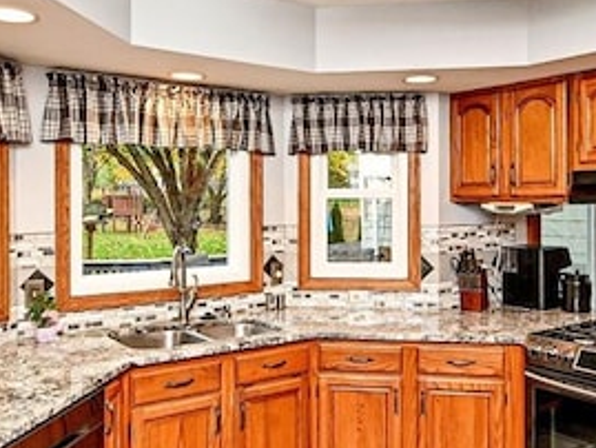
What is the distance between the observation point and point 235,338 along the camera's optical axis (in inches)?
124

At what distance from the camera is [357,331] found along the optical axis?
318cm

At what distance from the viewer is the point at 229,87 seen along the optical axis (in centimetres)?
357

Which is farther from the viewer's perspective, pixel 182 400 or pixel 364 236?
pixel 364 236

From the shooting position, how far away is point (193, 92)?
137 inches

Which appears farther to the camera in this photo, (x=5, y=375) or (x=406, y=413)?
(x=406, y=413)

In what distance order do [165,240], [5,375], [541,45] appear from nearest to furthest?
[5,375] < [541,45] < [165,240]

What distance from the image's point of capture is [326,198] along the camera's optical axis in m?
3.88

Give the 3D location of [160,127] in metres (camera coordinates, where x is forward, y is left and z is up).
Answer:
(3.41, 0.68, 0.48)

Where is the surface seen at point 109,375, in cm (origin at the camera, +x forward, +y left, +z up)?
(252, 68, -55)

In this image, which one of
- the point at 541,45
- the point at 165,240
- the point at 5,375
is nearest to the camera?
the point at 5,375

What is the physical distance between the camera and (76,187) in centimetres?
331

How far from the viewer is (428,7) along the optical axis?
10.1 ft

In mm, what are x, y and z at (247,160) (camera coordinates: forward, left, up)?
(3774, 280, 351)

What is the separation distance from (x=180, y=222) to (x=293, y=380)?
109 cm

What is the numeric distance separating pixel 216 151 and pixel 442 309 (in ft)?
4.93

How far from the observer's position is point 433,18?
3.09 metres

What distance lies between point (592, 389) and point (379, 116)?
5.80 feet

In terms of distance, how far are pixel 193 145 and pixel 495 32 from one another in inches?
61.4

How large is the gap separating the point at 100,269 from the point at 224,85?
1.12 m

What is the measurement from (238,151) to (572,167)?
1.71m

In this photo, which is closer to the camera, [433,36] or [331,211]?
[433,36]

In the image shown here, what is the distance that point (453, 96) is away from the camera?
12.4ft
